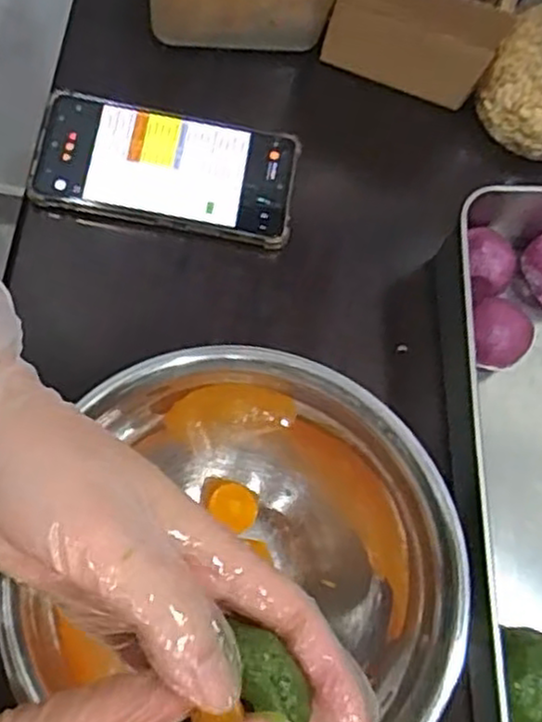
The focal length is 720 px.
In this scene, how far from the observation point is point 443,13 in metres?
0.429

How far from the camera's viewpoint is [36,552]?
7.71 inches

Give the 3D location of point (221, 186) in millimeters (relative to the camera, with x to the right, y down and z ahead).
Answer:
(-33, -107, 451)

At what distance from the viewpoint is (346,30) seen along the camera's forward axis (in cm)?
46.9

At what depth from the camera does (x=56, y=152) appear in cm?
44.0

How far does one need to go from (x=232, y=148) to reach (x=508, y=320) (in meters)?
0.198

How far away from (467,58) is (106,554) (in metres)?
0.391

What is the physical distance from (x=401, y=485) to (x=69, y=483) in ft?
0.609

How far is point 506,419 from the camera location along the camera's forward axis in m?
0.456

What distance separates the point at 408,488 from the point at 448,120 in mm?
294

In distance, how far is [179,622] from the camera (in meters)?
0.188

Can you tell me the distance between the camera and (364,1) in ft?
1.449

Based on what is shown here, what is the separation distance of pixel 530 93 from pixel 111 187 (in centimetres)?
27.1

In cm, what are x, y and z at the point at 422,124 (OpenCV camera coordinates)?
(10.4, -16.5, 53.0)

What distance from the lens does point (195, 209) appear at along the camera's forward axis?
0.444 meters

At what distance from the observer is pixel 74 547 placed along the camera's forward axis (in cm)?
18.8

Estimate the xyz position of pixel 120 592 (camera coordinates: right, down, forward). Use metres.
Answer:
(-0.041, 0.062, 0.186)
